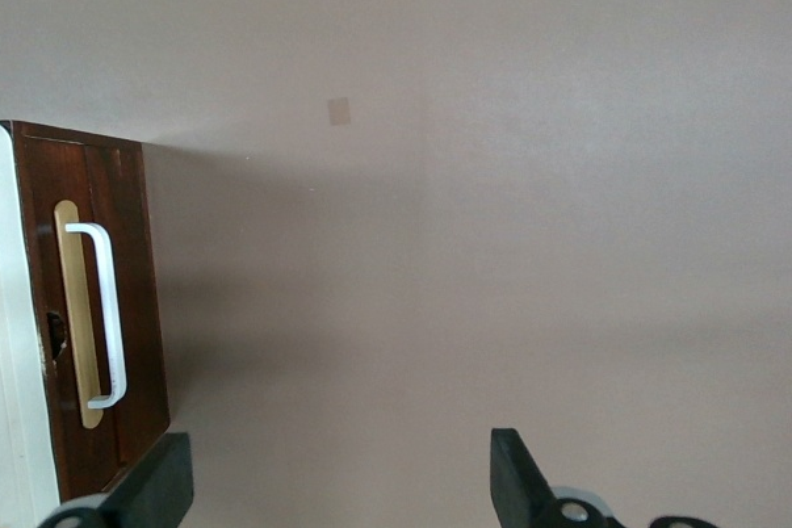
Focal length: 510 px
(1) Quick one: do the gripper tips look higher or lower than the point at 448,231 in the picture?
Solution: The gripper tips are lower in the picture.
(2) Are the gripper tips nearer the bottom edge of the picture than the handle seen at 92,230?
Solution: Yes.
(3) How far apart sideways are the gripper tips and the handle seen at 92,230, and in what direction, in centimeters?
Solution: Estimate: 23.2 cm left.
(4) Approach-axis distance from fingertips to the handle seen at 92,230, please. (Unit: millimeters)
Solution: Around 287 mm to go.
